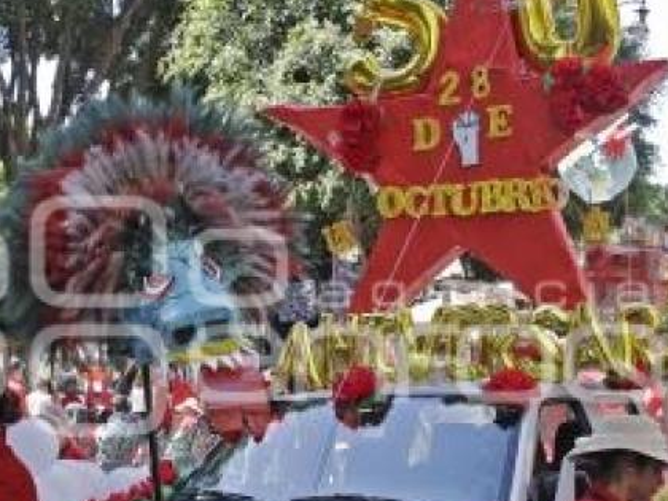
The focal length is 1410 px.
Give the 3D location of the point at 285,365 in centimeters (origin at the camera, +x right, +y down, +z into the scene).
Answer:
(-26, 62, 760)

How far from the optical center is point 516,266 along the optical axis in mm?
10367

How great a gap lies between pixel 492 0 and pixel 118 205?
21.0ft

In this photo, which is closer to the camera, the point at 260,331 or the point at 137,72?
the point at 260,331

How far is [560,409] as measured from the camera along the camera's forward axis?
6.62 meters

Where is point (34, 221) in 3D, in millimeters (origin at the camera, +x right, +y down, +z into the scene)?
(-1011, -96, 4769)

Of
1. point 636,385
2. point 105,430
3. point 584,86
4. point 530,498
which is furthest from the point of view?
point 105,430

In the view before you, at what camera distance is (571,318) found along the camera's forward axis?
735cm

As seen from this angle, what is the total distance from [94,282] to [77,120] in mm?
617

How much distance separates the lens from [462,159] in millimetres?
10683

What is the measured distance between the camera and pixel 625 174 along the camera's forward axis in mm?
13891

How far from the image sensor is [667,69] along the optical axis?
9700 millimetres

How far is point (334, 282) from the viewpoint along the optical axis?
14603mm

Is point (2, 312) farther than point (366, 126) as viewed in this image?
No

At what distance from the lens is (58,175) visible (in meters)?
4.81

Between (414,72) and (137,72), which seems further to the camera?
(137,72)

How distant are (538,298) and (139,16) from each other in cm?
1301

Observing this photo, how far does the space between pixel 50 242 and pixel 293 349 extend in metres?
3.05

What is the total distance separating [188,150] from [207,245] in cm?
34

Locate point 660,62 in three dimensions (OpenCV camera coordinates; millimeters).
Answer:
(2244, -1287, 9679)

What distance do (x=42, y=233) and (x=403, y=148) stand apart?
6499 millimetres

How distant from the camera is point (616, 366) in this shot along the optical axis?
7129mm

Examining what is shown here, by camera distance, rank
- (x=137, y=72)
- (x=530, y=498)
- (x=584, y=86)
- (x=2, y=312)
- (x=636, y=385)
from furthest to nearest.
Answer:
(x=137, y=72) → (x=584, y=86) → (x=636, y=385) → (x=530, y=498) → (x=2, y=312)
